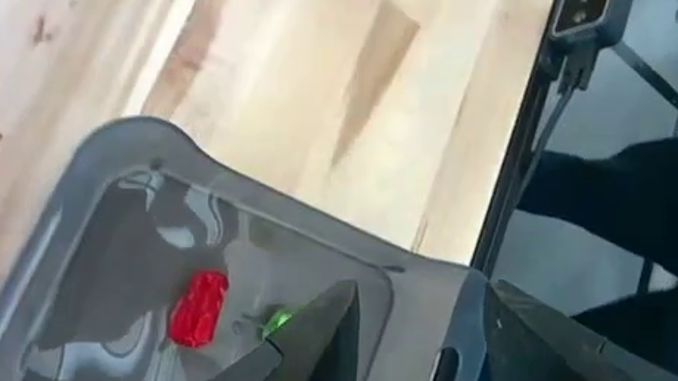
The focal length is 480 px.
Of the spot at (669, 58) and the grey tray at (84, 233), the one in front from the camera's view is the grey tray at (84, 233).
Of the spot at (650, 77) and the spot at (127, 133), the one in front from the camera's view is the spot at (127, 133).
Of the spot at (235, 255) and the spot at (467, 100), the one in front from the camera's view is the spot at (235, 255).
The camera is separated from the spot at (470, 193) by 33.4 cm.
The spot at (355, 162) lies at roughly 29.8 cm from the camera.
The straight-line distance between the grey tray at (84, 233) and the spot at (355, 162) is 15.0 cm.
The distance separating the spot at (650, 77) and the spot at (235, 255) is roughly 186.4 cm.
